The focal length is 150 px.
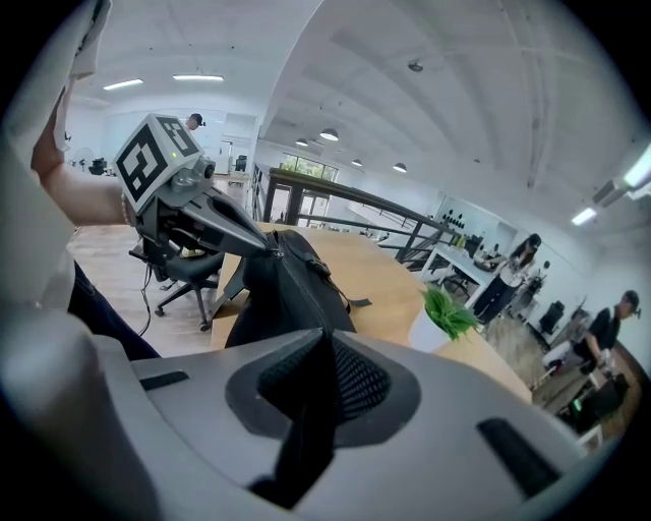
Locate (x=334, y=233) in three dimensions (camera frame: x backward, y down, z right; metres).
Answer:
(-0.888, -0.132, 0.041)

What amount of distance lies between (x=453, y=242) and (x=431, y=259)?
1162mm

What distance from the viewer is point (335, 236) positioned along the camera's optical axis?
845mm

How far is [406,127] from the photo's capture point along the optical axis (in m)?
3.484

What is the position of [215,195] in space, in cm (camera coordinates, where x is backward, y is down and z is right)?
(-15.8, -7.5, -13.9)

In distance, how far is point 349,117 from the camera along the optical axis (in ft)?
12.363

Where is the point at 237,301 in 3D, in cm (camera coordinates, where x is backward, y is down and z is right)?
(-29.3, 9.7, -19.1)

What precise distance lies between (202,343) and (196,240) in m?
1.048

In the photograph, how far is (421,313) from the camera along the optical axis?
12.43 inches

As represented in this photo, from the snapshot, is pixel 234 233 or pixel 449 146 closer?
pixel 234 233

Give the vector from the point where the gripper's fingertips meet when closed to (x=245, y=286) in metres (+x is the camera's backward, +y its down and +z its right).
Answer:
(-0.153, 0.003, -0.143)

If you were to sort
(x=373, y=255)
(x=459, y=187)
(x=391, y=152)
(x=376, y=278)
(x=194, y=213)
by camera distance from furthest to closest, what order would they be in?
(x=391, y=152), (x=459, y=187), (x=373, y=255), (x=376, y=278), (x=194, y=213)

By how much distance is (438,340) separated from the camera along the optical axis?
10.60 inches

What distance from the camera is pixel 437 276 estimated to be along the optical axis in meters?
2.579

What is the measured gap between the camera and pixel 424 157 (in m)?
4.423

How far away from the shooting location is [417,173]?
4.697m

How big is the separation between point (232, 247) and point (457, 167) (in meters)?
6.692

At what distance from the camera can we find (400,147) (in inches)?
182.97

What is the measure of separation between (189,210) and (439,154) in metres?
6.759

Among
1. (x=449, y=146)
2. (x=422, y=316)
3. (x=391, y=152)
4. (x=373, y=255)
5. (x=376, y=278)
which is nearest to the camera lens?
(x=422, y=316)

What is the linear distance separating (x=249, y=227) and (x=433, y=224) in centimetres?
207.1

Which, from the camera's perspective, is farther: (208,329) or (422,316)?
(208,329)

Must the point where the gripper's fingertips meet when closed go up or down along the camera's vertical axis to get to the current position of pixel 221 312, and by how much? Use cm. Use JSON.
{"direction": "down", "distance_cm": 6.1}

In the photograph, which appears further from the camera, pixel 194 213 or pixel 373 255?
pixel 373 255

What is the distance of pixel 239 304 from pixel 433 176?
6.402m

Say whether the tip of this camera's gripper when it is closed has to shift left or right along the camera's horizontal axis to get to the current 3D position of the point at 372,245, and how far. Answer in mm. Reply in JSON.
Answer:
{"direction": "right", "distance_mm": 277}

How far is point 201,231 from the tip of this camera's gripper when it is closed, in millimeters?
144
